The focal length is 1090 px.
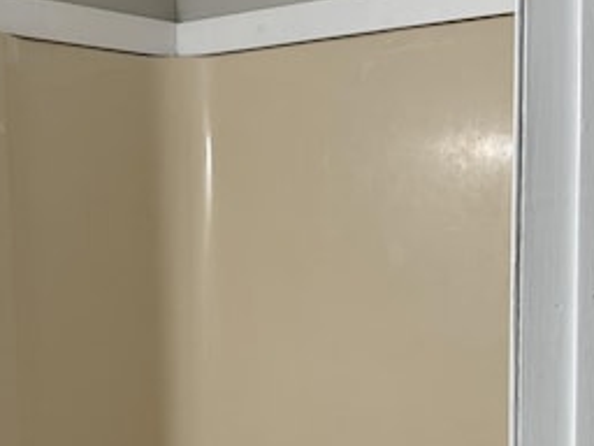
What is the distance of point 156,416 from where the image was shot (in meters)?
2.71

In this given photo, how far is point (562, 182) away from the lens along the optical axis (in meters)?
0.69

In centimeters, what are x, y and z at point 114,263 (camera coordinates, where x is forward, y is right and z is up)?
(258, -43, -10)

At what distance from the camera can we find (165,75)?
274 centimetres

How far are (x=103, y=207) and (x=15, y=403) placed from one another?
0.53 m

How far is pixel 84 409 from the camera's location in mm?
2470

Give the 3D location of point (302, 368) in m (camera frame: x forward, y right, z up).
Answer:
(2.62, 0.01, -0.35)

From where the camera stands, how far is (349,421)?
2.55m

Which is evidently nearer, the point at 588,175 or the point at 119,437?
the point at 588,175

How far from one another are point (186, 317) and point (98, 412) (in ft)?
1.20

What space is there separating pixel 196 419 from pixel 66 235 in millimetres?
625

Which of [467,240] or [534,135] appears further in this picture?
[467,240]

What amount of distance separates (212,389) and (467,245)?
2.46 feet

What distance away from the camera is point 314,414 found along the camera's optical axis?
2.60 metres

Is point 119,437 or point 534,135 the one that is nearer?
point 534,135

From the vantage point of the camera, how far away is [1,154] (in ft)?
7.40

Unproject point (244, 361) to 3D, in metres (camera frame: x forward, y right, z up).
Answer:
(2.69, -0.13, -0.34)

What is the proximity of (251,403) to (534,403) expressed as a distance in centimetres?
203

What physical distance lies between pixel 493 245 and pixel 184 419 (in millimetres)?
907

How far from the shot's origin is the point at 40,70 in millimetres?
2367

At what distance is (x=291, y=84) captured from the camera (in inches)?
103
